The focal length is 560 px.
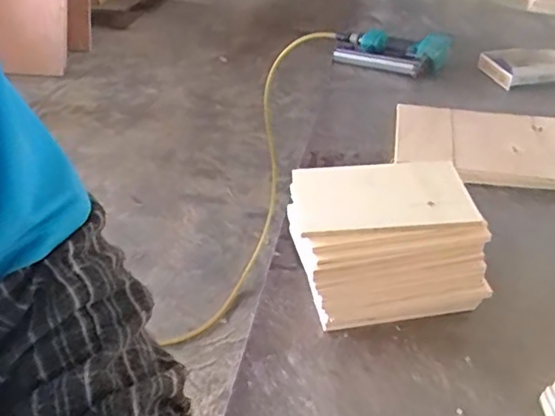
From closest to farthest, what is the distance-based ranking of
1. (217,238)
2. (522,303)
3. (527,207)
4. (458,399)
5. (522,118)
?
1. (458,399)
2. (522,303)
3. (527,207)
4. (522,118)
5. (217,238)

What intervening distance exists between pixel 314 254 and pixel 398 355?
0.557 feet

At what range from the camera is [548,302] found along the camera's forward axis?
0.69m

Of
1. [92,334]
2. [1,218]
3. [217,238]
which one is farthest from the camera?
[217,238]

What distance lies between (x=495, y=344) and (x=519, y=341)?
0.03 meters

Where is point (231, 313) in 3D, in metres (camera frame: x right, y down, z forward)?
(-0.144, 0.333, 1.774)

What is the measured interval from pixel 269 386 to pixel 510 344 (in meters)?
0.27

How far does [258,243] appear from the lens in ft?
6.21

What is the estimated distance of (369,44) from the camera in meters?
1.30

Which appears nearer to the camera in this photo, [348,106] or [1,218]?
[1,218]

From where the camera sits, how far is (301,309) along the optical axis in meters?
0.68

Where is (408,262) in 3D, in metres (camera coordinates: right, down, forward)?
(0.133, 0.055, 0.570)

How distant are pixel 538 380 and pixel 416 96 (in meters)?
0.68

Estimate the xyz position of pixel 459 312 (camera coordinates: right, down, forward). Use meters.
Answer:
(0.208, 0.119, 0.640)

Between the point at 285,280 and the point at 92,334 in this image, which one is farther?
the point at 285,280

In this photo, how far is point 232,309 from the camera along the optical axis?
177.6 centimetres

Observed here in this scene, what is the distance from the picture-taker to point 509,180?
2.974 feet

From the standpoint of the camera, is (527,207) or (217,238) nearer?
(527,207)

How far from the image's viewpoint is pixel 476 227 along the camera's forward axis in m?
0.56

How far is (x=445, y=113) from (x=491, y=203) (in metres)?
0.24

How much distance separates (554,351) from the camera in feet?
2.01

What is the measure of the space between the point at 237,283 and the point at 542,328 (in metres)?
1.23

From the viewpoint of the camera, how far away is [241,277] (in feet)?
5.84
